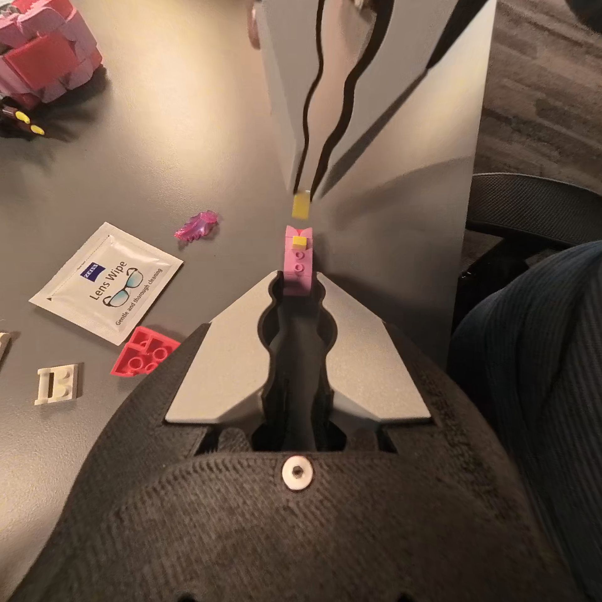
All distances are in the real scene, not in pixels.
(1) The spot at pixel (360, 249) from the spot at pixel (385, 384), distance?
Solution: 11.6 cm
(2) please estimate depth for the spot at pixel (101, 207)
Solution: 14.9 cm
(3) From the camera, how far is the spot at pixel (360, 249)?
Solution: 17.1 cm
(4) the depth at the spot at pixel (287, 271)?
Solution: 14.2 cm
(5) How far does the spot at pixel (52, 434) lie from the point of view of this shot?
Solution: 11.5 cm
